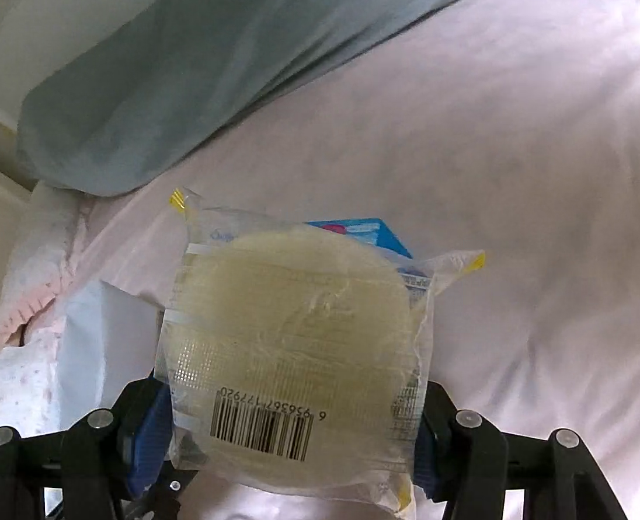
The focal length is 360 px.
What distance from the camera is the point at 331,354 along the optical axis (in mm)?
85

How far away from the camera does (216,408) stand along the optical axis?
0.083 metres

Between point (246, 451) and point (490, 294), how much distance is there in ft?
0.667

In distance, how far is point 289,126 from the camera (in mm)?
445

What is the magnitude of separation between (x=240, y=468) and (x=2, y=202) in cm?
137.7

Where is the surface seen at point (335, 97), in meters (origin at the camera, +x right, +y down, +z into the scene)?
(0.023, -0.205, 0.423)

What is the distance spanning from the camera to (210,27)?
0.458 meters

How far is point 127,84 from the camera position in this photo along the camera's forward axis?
542mm

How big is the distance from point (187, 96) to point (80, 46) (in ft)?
2.321

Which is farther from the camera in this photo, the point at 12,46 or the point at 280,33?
the point at 12,46

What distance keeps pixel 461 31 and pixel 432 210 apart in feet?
0.872

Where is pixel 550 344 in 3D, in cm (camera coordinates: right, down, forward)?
(14.8, 5.3, 19.1)

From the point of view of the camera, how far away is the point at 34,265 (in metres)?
0.659

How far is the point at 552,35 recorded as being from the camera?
277 millimetres

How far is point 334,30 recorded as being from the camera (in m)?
0.403

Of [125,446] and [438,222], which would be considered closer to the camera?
[125,446]

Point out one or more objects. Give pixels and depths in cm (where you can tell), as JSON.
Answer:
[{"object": "pink sheet", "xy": [568, 206], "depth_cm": 21.7}, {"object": "clear packet", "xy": [296, 353]}]

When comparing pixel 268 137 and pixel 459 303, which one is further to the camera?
pixel 268 137
